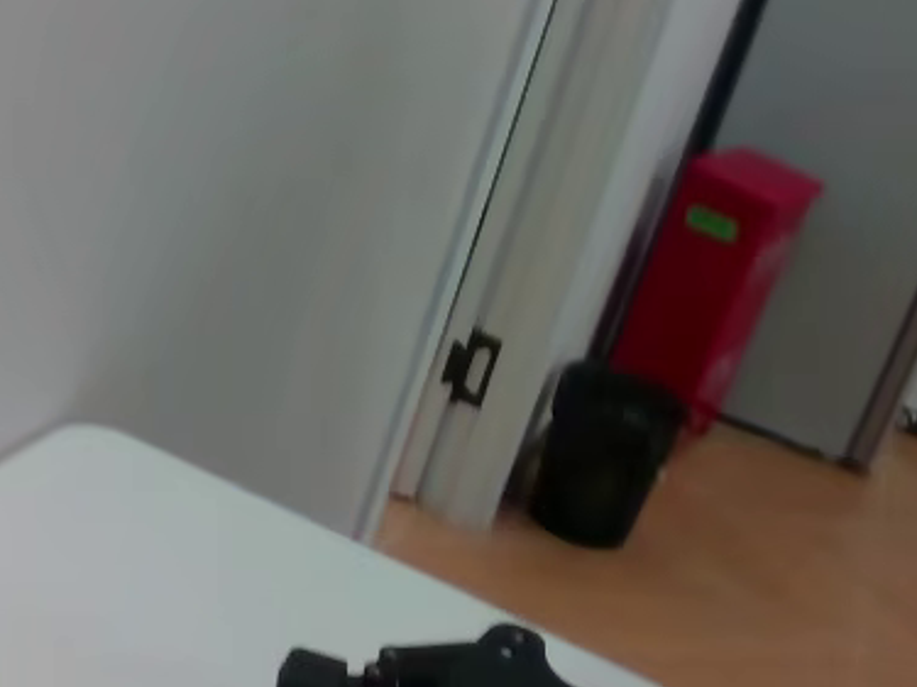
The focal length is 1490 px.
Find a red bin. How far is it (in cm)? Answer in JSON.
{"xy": [717, 282], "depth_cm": 269.3}
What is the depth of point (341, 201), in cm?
104.0
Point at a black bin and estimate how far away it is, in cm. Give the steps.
Position in the image: (602, 451)
Endpoints: (569, 541), (630, 376)
Size in pixels = sqrt((630 - 569)^2 + (541 - 376)^2) = 176 px
Actual size ≈ 29.0 cm
Distance from the camera = focal length * actual size / size in pixels = 1490 * 29.0 / 176 = 245.5 cm
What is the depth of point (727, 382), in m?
3.038
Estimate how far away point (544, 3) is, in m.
1.373
